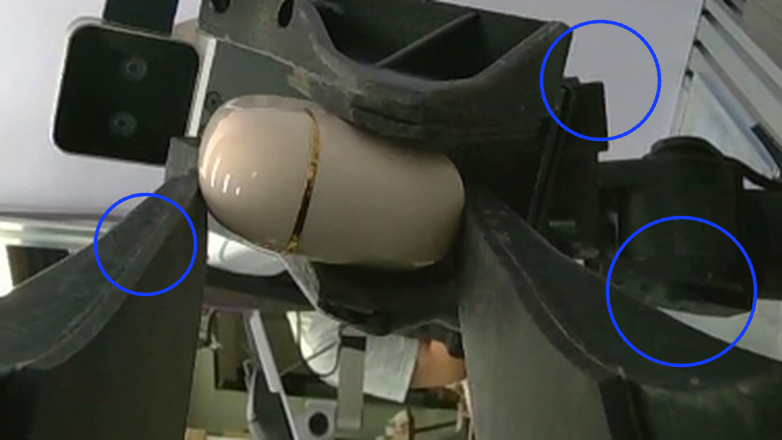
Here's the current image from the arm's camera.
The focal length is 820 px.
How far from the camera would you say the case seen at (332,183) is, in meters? 0.124
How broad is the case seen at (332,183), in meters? 0.023
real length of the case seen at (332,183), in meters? 0.044
